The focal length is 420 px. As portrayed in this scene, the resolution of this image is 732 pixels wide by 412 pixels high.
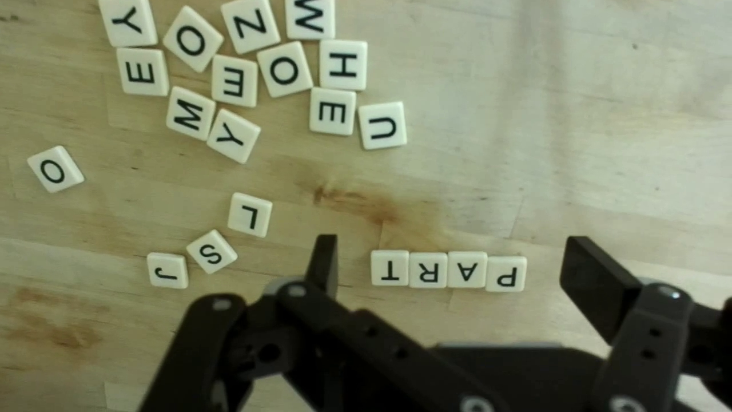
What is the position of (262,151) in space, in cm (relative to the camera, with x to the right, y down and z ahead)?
(-4.8, -2.5, 19.0)

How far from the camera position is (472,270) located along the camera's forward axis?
20.6cm

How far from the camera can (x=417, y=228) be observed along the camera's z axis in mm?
201

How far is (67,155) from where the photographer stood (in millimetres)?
195

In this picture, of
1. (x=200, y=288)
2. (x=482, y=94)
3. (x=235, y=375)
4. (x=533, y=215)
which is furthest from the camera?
(x=200, y=288)

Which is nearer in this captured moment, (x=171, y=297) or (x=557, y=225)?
(x=557, y=225)

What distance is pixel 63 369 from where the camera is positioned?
0.836 feet

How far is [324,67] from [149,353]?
19.5 cm

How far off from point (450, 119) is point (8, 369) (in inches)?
11.84

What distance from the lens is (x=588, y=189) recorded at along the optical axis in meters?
0.188

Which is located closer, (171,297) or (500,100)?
(500,100)

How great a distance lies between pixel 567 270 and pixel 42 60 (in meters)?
0.232

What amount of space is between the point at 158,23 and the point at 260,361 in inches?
5.51

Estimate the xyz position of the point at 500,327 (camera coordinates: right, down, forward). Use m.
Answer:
(0.070, 0.063, 0.222)

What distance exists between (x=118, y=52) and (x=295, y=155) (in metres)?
0.082

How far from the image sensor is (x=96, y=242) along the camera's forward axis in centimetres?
21.6

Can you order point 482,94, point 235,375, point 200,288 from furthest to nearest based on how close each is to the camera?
1. point 200,288
2. point 482,94
3. point 235,375

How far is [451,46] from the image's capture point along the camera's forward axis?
167 mm

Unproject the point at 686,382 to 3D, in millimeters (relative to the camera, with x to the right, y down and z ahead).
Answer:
(174, 96, 230)

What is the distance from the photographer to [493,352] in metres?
0.094

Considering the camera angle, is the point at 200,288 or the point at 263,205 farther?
the point at 200,288

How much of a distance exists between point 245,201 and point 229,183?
0.036 ft

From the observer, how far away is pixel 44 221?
0.697 ft
